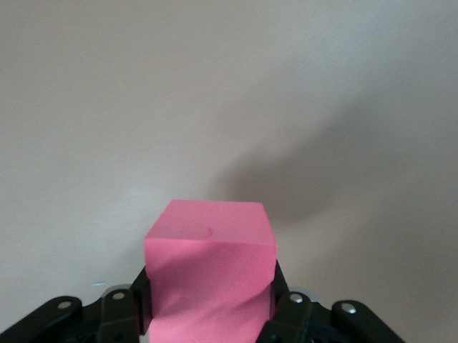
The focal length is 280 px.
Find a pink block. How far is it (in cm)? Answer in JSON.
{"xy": [210, 250], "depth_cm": 12.7}
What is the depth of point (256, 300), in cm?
13.2
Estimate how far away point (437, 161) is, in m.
0.263
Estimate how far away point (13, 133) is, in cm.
26.1
